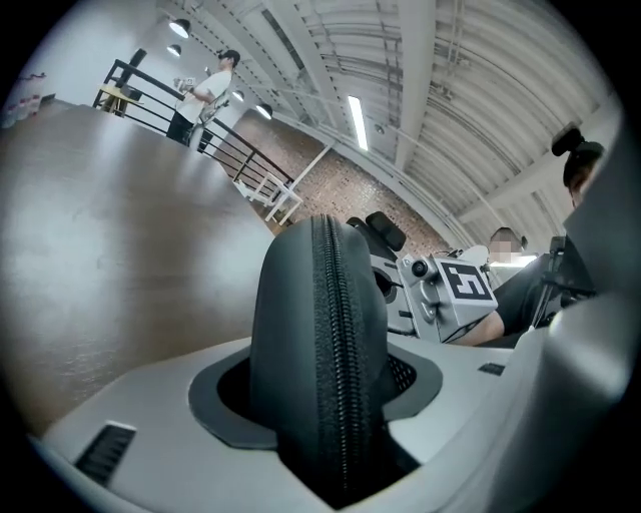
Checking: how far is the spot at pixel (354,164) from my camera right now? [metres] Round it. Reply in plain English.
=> The camera is 3.6 m from the spot at pixel (354,164).
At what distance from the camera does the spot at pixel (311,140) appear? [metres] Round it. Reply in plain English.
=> Around 4.0 m.
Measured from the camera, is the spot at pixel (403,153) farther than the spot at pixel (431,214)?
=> No
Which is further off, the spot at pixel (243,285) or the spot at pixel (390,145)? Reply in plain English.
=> The spot at pixel (390,145), it's more distant.
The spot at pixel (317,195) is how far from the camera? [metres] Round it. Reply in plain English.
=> I'd say 3.9 m.
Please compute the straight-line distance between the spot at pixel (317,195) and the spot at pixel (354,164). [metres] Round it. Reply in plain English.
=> 1.3 m
